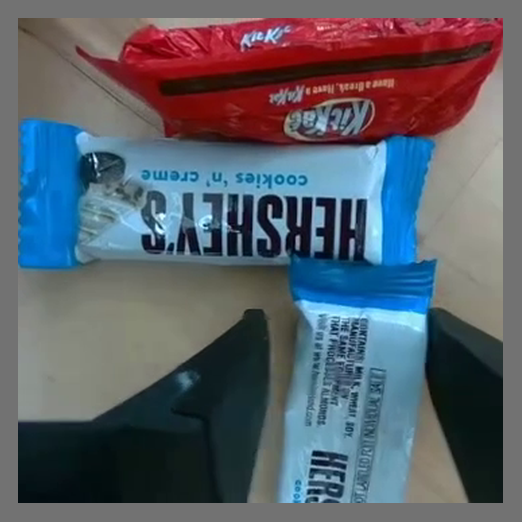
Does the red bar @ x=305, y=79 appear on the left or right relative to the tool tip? left
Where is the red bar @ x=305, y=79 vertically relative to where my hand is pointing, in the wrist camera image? 0.058 m up
